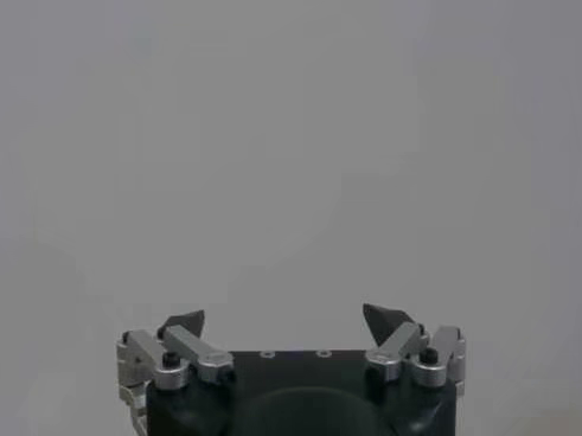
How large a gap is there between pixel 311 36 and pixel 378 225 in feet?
0.669

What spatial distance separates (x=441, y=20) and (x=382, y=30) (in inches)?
2.27

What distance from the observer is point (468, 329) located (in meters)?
0.433

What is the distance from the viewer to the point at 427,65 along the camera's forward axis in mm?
397

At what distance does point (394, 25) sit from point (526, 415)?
421 mm

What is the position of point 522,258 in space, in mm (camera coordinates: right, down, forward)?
(243, 43, 423)

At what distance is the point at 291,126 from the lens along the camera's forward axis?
0.404 metres

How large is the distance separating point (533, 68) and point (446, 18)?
0.321ft

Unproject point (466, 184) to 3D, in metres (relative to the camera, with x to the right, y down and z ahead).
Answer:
(0.179, -0.034, 0.411)

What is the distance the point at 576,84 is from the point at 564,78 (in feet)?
0.040

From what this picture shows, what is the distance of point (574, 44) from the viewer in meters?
0.390

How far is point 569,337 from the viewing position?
41.1 centimetres

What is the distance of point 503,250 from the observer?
423mm

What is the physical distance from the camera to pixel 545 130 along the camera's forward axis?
39.9cm

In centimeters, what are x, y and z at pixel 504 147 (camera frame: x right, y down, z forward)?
(21.3, -7.0, 40.4)

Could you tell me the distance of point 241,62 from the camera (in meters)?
0.396

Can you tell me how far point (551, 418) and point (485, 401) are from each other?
0.062m

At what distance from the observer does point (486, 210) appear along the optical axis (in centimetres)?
41.7
